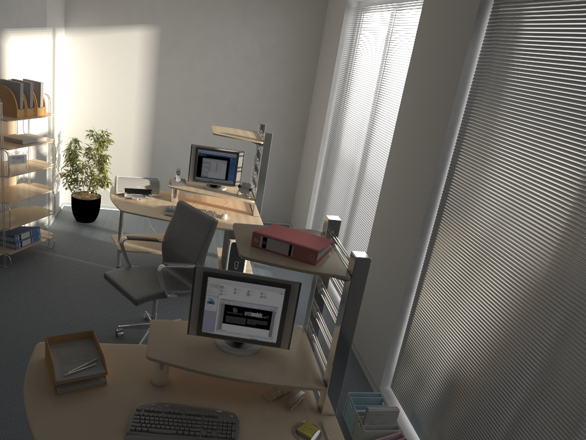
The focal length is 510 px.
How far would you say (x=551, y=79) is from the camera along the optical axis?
95.8 inches

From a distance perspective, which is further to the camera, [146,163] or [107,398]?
[146,163]

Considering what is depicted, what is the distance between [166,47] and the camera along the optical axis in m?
6.05

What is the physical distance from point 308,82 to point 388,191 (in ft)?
9.87

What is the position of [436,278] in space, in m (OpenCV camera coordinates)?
(0.93, 0.38, 3.31)

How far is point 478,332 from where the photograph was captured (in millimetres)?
2828

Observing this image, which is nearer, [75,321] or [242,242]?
[242,242]

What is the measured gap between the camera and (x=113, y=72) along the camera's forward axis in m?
6.04

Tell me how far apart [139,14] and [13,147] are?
7.65ft

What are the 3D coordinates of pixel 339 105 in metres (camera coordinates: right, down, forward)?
(0.51, -1.27, 5.64)

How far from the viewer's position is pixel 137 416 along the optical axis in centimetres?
221

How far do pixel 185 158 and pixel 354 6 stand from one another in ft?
9.06

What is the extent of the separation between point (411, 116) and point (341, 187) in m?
1.68

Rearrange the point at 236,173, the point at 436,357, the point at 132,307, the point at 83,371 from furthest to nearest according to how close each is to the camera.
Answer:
the point at 236,173, the point at 132,307, the point at 436,357, the point at 83,371

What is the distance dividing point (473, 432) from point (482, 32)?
230 centimetres

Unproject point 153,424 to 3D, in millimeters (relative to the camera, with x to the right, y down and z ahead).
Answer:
(-597, 877, 2175)

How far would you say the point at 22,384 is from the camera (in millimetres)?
3345

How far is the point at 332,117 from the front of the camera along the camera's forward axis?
231 inches

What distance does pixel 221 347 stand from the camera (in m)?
2.54

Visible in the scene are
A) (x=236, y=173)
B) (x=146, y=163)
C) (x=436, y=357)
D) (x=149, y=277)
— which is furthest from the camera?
(x=146, y=163)

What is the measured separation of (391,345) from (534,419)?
1432 mm

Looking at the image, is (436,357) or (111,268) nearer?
(436,357)

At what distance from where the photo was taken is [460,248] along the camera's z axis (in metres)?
3.06
